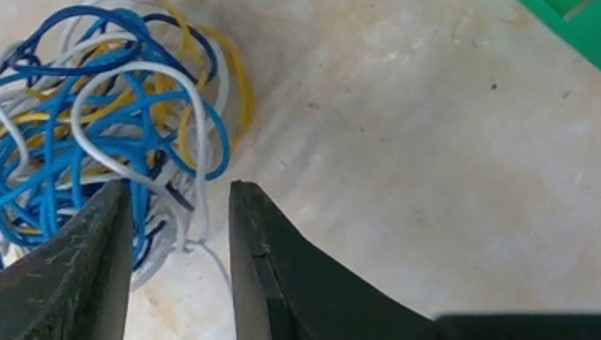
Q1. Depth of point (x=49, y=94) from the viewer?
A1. approximately 0.164 metres

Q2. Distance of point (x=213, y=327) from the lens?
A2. approximately 0.227 metres

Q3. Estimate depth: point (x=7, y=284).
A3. approximately 0.087 metres

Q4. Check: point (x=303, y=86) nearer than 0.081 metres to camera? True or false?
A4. false

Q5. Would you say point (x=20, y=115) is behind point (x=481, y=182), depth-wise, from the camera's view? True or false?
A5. false

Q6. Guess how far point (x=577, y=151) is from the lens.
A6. approximately 0.184 metres

